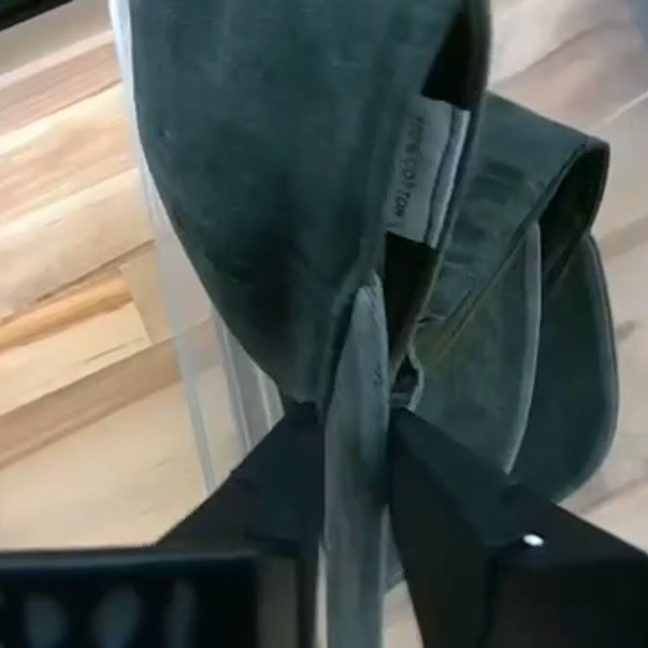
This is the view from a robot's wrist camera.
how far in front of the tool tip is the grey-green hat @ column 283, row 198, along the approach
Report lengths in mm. The forward offset of the grey-green hat @ column 283, row 198 from the gripper's fingertips along the gripper's axis is 12 millimetres.
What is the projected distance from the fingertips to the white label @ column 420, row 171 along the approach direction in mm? Along where the gripper points, the separation between its tips and the white label @ column 420, row 171 is 8 millimetres.
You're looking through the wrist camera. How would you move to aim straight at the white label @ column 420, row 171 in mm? Lining up the fingers on the white label @ column 420, row 171 means moving them 10 millimetres to the right and 47 millimetres up.
